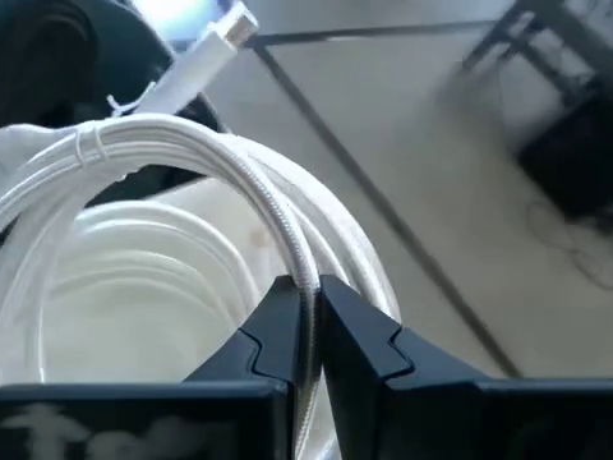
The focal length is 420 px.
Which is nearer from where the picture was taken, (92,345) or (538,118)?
(92,345)

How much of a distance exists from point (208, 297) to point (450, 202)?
1825 mm

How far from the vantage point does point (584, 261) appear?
211.3 cm

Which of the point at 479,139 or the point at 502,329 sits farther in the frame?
the point at 479,139

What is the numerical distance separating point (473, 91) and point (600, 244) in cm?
106.5

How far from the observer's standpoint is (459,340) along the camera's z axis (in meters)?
1.507

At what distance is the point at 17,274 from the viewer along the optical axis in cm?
13.7

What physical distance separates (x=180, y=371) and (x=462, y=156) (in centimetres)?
212.4

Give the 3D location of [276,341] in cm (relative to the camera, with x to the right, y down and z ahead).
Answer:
(-0.5, 1.9, 7.2)

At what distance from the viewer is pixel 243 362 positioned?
64 mm

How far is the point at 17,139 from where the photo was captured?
0.162 meters

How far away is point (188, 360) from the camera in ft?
0.587

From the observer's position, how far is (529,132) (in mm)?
2515

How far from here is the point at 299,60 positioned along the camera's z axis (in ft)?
6.230

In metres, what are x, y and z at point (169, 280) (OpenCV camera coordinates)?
(-0.057, 0.021, 0.172)

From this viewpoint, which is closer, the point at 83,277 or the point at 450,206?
the point at 83,277

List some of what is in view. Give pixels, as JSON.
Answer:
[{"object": "coiled white braided hdmi cable", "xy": [164, 166]}]

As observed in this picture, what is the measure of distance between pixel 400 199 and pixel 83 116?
156.5 cm
